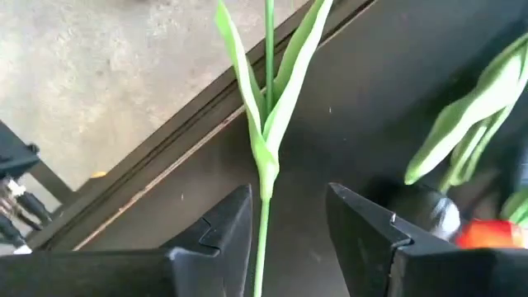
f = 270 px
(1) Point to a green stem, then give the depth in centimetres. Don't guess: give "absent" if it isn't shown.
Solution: (266, 124), 13.3 centimetres
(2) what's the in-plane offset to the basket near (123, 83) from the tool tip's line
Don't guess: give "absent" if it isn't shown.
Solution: absent
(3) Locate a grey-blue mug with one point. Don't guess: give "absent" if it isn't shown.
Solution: absent
